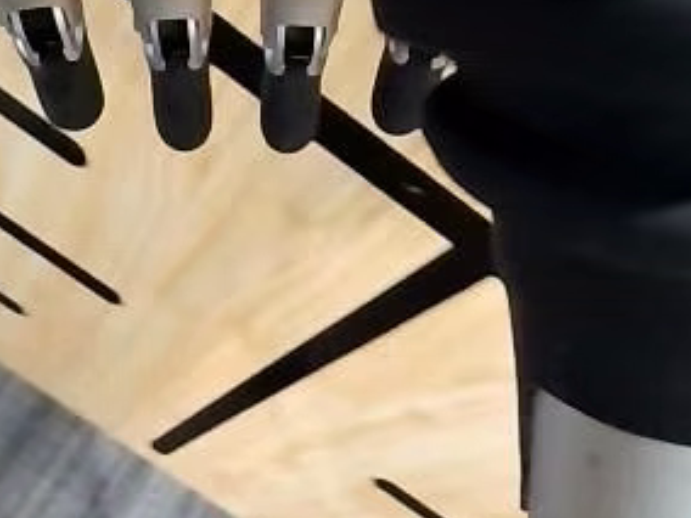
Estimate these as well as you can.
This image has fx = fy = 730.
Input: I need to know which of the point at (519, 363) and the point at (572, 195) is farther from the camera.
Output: the point at (519, 363)
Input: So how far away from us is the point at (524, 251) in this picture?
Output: 73 mm
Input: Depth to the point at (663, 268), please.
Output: 65 mm
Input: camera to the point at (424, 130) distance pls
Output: 80 mm
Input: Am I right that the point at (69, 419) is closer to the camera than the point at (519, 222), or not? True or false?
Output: false
